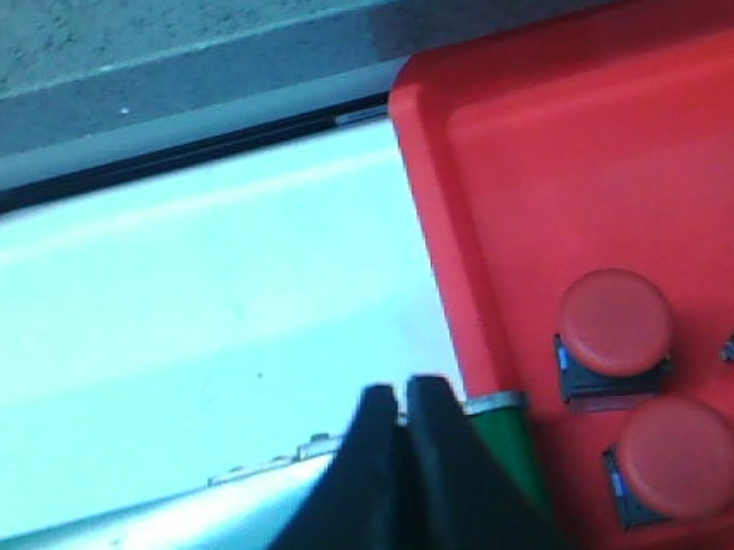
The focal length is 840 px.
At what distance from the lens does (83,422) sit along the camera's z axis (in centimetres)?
38.1

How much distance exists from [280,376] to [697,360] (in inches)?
6.84

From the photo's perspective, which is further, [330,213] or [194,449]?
[330,213]

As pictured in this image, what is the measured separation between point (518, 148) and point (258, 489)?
0.646ft

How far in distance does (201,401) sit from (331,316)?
0.067m

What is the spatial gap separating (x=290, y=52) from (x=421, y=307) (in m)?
0.123

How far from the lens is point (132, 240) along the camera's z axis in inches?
16.19

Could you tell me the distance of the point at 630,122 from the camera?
1.238 ft

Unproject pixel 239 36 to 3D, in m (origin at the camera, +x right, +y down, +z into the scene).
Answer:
(-0.050, -0.093, 0.326)

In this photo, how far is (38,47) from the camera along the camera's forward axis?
343 mm

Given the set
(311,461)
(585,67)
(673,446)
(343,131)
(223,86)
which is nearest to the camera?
(673,446)

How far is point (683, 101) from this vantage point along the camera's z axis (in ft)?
1.231

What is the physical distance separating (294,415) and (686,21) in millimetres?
244

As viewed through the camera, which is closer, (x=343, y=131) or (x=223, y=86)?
(x=223, y=86)

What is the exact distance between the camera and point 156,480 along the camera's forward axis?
1.192ft

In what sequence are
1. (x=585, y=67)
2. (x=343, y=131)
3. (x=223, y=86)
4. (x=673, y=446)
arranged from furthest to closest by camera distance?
1. (x=343, y=131)
2. (x=585, y=67)
3. (x=223, y=86)
4. (x=673, y=446)

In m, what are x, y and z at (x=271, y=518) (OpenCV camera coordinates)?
(-0.030, 0.077, 0.275)

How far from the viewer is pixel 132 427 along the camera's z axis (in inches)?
14.79

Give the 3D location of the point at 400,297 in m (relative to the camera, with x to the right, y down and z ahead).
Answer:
(0.015, 0.010, 0.374)

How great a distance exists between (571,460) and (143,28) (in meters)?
0.240

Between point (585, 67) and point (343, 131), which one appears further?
point (343, 131)

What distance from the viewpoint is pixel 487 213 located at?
1.238ft

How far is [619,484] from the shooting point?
29.5 cm
